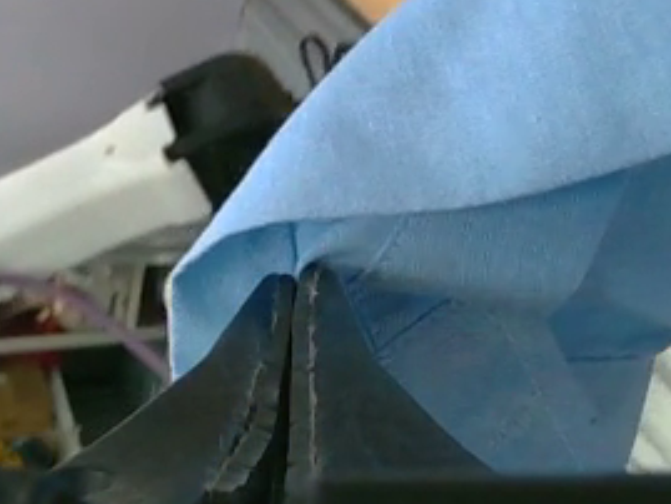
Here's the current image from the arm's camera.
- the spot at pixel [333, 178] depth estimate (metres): 0.141
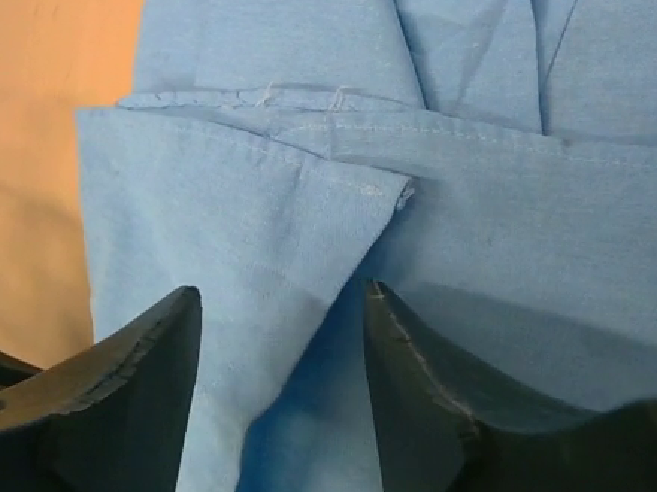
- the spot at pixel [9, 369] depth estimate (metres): 0.276
